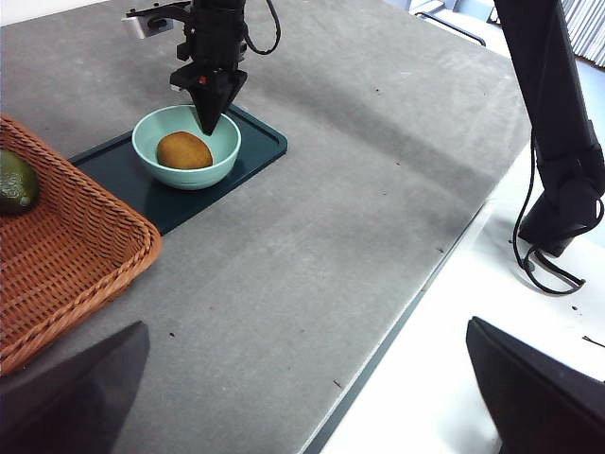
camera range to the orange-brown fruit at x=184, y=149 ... 49.9 cm
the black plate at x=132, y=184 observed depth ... 51.3 cm
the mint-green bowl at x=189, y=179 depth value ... 48.6 cm
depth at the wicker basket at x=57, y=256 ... 42.0 cm
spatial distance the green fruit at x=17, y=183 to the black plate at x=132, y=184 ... 11.9 cm
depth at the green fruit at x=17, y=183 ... 42.0 cm
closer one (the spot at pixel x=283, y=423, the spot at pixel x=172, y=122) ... the spot at pixel x=283, y=423
